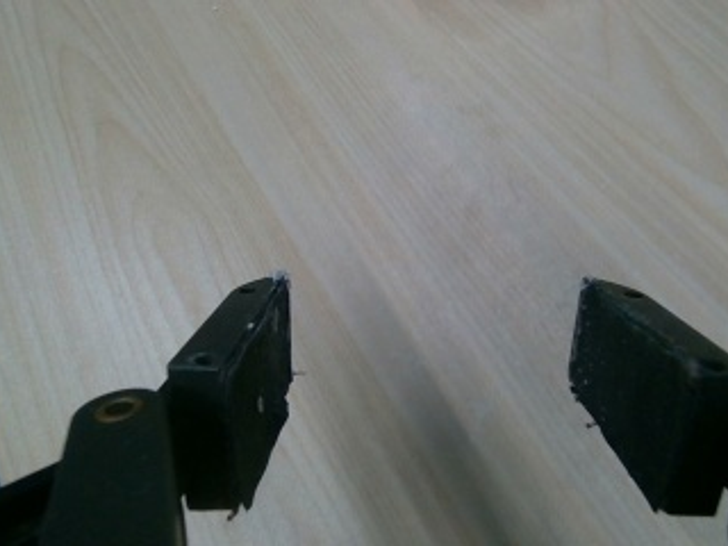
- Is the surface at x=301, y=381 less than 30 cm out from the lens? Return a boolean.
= true
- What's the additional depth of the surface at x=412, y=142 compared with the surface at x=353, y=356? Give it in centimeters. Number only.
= 2.3
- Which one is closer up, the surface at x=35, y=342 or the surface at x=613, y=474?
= surface at x=613, y=474
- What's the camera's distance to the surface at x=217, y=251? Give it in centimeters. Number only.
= 16.6
